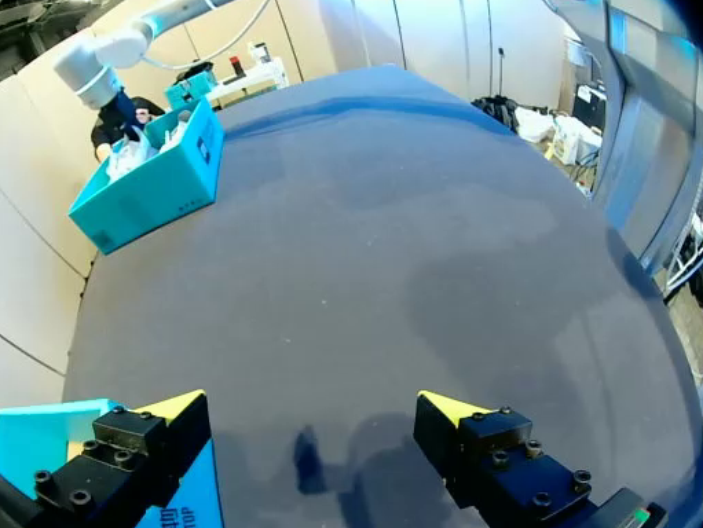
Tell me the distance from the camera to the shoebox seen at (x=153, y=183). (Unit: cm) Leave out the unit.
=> 41.5
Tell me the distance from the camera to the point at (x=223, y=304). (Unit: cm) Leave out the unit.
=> 34.4
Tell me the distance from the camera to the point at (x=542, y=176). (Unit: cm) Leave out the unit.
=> 42.3
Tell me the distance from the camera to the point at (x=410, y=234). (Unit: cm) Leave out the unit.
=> 37.4
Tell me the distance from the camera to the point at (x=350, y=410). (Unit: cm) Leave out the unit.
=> 24.8
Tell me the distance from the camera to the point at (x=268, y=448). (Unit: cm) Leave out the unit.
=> 22.9
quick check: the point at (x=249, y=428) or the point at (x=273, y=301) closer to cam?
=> point at (x=249, y=428)
